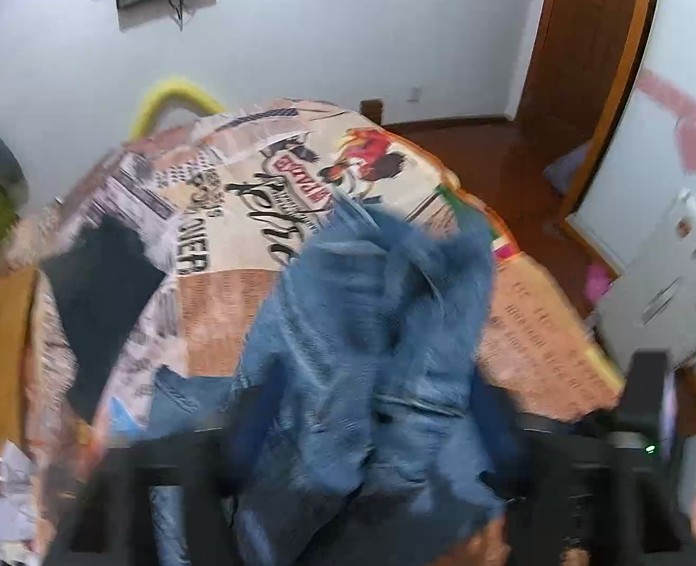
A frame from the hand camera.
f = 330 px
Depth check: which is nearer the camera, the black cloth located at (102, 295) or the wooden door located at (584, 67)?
black cloth
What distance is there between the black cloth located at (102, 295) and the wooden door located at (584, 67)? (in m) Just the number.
2.296
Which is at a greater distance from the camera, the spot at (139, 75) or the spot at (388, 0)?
spot at (388, 0)
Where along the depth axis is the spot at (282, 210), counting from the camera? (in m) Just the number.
0.513
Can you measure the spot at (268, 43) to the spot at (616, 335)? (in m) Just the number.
1.814
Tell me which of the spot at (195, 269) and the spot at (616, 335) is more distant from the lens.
spot at (616, 335)
